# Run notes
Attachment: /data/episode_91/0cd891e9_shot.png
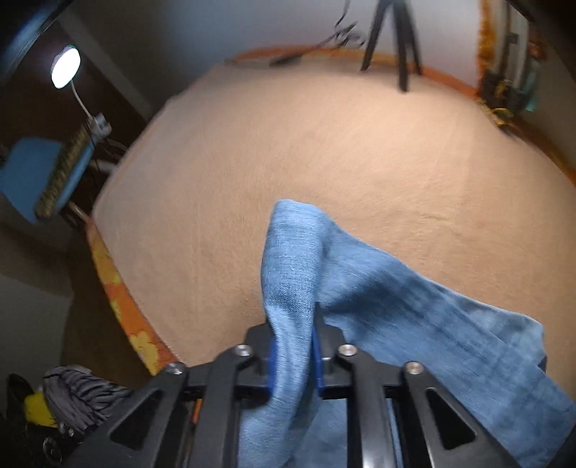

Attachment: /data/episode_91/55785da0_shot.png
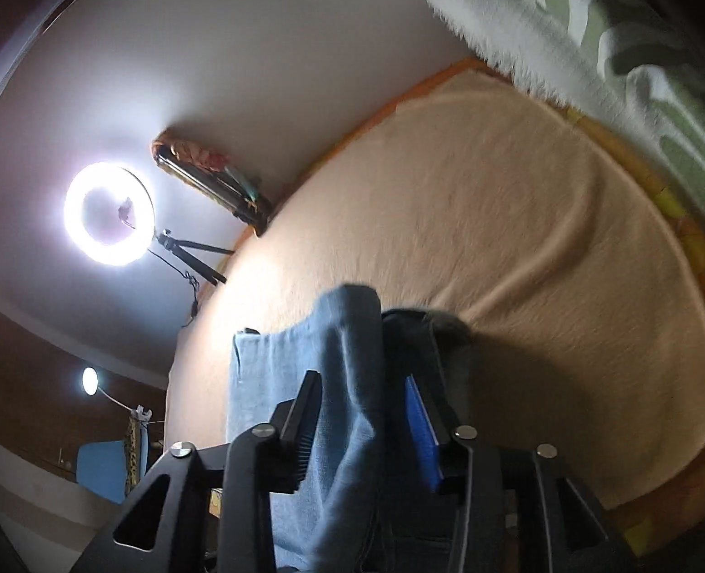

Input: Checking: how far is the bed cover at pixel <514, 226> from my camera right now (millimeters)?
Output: In this image, the depth of the bed cover at pixel <514, 226> is roughly 175 millimetres.
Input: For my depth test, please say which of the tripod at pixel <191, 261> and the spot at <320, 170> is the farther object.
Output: When the tripod at pixel <191, 261> and the spot at <320, 170> are compared by camera distance, the farther is the tripod at pixel <191, 261>.
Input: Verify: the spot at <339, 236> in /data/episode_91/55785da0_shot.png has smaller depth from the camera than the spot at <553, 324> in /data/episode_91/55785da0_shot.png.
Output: No
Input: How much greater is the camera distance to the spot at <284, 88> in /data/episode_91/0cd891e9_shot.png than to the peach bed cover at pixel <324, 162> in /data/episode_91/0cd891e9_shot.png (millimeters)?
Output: From the camera, the spot at <284, 88> in /data/episode_91/0cd891e9_shot.png is more distant than the peach bed cover at pixel <324, 162> in /data/episode_91/0cd891e9_shot.png by 71 millimetres.
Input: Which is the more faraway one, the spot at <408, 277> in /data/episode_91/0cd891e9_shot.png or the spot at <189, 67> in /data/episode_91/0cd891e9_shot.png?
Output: Looking at the spot at <408, 277> in /data/episode_91/0cd891e9_shot.png and the spot at <189, 67> in /data/episode_91/0cd891e9_shot.png, the one further back is the spot at <189, 67> in /data/episode_91/0cd891e9_shot.png.
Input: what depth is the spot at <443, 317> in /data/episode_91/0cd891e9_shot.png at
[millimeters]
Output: From where the picture was taken, the spot at <443, 317> in /data/episode_91/0cd891e9_shot.png is about 135 millimetres away.
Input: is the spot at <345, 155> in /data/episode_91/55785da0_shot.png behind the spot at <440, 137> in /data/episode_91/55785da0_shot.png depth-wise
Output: Yes
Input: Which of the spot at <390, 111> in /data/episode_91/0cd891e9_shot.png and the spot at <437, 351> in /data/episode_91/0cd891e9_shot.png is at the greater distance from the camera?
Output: For the spot at <390, 111> in /data/episode_91/0cd891e9_shot.png versus the spot at <437, 351> in /data/episode_91/0cd891e9_shot.png, the deeper object is the spot at <390, 111> in /data/episode_91/0cd891e9_shot.png.
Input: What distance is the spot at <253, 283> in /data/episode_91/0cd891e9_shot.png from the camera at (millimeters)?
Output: In camera coordinates, the spot at <253, 283> in /data/episode_91/0cd891e9_shot.png has a depth of 200 millimetres.
